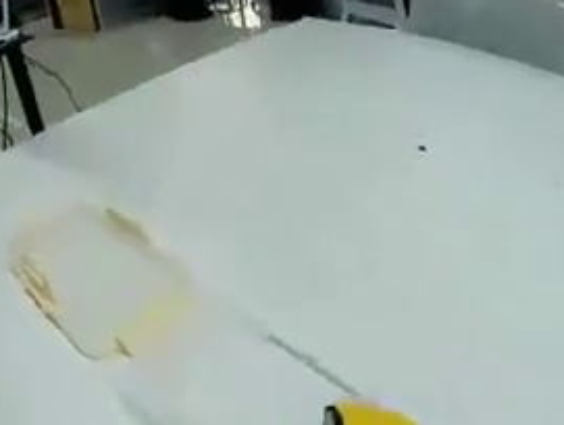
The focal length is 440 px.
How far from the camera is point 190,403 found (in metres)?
0.263

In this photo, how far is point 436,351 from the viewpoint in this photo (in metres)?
0.301

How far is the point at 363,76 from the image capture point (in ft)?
2.481

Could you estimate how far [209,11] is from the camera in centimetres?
435.7

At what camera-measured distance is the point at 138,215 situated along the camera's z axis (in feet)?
1.384

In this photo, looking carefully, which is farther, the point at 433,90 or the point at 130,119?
the point at 433,90

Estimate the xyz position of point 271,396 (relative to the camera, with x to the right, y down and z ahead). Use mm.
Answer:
(-1, 119, 271)

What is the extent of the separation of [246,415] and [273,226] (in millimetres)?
193

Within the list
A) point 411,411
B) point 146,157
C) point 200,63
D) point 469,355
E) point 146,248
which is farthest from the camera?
point 200,63

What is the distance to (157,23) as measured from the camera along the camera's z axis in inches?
164.14

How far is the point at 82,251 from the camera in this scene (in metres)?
0.376

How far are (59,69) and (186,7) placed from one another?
6.104 feet

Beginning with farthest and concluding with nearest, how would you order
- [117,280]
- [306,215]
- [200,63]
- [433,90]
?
[200,63] → [433,90] → [306,215] → [117,280]

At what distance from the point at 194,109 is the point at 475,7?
30.64 inches

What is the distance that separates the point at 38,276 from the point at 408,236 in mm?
343

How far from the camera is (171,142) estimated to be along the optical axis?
21.68 inches

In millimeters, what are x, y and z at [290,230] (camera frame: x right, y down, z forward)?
(8, 16, 410)

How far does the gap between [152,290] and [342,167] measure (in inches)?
10.26

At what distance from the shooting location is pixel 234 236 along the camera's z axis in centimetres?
40.1

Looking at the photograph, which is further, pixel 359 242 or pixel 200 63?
pixel 200 63

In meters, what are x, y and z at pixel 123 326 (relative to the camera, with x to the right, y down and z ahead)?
(-0.116, 0.088, 0.309)

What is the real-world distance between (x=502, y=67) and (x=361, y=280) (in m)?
0.755

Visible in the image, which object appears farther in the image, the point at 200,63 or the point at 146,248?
the point at 200,63
